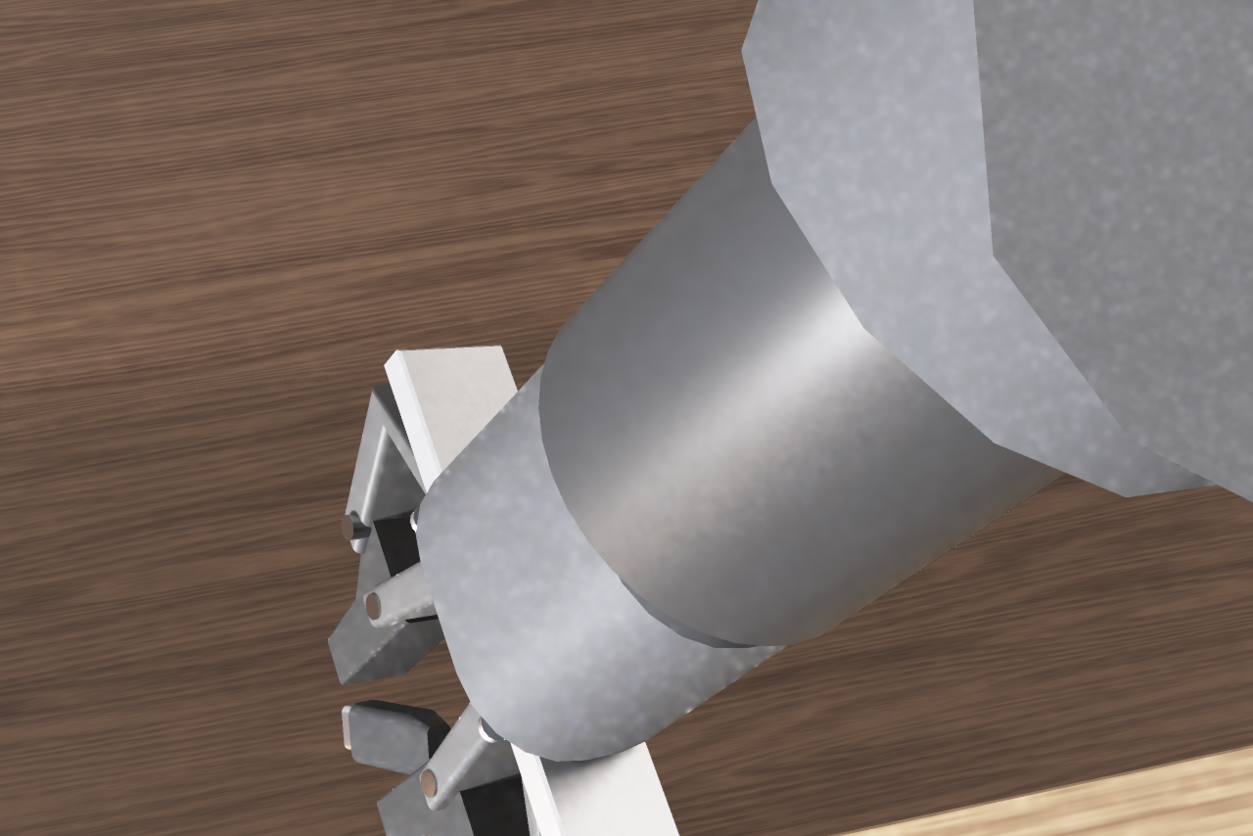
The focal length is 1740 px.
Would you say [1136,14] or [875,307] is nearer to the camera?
[1136,14]

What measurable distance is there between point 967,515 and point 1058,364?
0.140ft

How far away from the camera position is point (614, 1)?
2268 mm

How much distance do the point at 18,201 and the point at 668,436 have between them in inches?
76.09

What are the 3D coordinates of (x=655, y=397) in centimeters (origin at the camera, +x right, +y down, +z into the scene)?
(0.3, -0.2, 20.3)

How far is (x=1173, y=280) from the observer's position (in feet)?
0.410

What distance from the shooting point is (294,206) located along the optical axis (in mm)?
1983

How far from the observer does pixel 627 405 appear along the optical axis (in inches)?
8.13

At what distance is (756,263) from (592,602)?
62mm

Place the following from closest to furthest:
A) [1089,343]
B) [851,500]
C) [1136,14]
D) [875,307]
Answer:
[1136,14] < [1089,343] < [875,307] < [851,500]

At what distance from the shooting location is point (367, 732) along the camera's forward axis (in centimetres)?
31.5

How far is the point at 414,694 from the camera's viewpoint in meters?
1.530

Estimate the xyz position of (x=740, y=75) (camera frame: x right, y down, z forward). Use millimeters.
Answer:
(141, -424, 2158)

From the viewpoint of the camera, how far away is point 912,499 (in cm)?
19.3

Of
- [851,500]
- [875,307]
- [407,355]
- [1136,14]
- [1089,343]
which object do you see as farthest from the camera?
[407,355]

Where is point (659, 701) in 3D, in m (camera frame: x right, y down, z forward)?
(0.005, 0.039, 0.242)

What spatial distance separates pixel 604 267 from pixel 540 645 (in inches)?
66.37

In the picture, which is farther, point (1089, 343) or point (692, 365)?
point (692, 365)

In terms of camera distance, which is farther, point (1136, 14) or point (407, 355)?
point (407, 355)

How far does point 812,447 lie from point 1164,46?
8.5 cm

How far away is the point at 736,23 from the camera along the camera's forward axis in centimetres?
223.4

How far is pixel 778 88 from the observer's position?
17.0 centimetres
